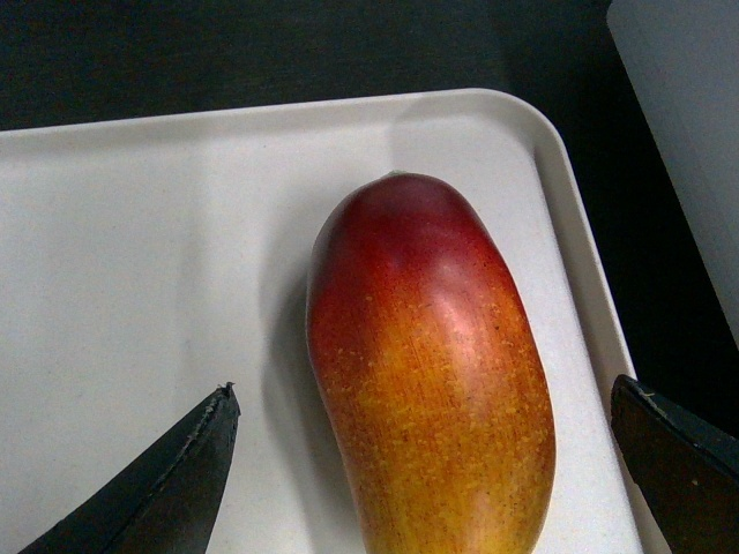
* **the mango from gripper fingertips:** 0.8 centimetres.
